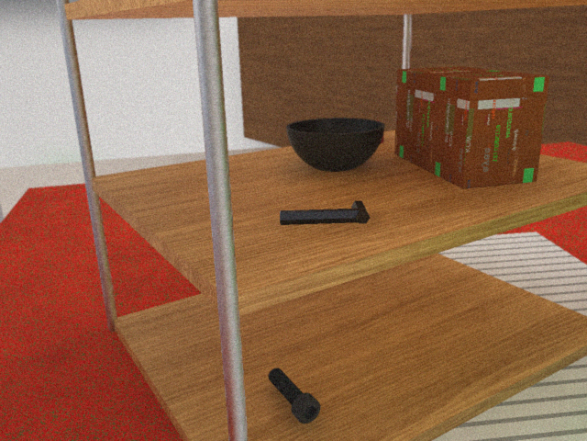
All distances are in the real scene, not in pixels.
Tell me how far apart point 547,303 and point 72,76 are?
47.5 cm

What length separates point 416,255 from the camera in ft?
1.03

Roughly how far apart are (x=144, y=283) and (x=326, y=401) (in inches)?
11.86

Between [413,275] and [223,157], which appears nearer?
[223,157]

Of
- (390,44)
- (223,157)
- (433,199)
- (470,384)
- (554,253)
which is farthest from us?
(390,44)

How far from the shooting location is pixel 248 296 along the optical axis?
0.847 ft

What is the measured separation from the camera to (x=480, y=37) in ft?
10.04

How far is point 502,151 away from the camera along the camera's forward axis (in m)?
0.41

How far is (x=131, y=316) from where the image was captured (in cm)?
52.5

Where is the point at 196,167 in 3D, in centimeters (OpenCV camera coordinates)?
(-8.8, -4.8, 49.8)

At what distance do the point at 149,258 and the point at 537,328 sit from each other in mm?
450

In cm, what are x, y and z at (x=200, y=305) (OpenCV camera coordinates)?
(-9.3, 8.4, 54.3)

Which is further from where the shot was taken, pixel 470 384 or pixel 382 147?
pixel 382 147

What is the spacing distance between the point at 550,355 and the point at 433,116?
216 mm

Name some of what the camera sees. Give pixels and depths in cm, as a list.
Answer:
- bowl (335, 145): 43.9 cm
- hex key (326, 215): 34.1 cm

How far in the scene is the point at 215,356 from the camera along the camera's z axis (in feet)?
1.50

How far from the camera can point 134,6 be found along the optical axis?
284mm

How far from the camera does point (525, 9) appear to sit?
281.4 cm
